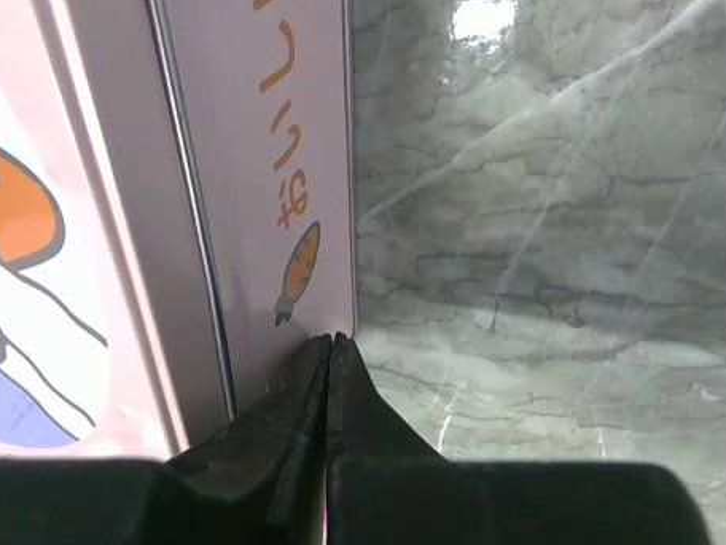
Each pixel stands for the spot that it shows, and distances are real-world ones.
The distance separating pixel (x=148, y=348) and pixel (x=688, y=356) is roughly 10.9 cm.
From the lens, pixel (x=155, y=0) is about 7.3 cm away.
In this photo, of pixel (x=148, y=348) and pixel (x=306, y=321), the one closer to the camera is pixel (x=148, y=348).
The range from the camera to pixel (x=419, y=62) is 11.7 cm.
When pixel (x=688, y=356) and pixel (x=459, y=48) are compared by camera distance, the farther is pixel (x=688, y=356).
